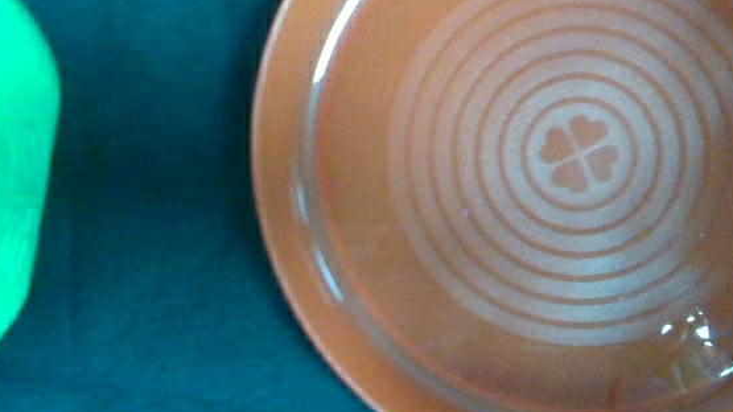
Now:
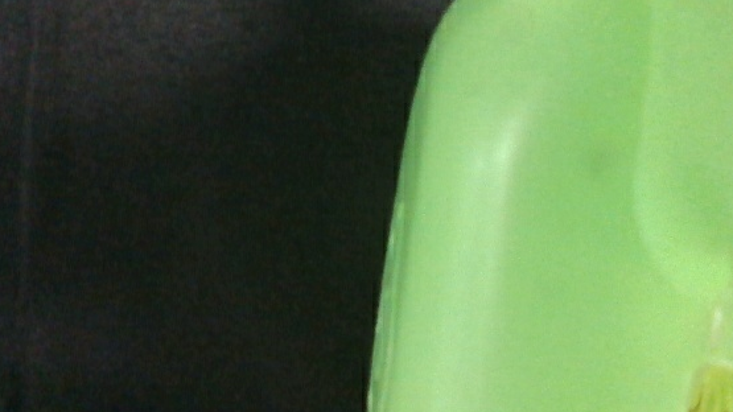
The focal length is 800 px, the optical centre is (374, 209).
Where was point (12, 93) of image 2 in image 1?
out of view
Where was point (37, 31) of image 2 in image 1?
out of view
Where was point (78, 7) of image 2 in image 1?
out of view
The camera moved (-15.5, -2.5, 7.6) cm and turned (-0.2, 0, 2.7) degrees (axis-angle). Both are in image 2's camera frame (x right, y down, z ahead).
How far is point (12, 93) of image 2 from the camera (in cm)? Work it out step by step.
Match in image 1: out of view, so can't triangulate
Estimated depth ~ 16.2 cm
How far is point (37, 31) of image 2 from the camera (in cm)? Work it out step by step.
Match in image 1: out of view, so can't triangulate
Estimated depth ~ 16.2 cm
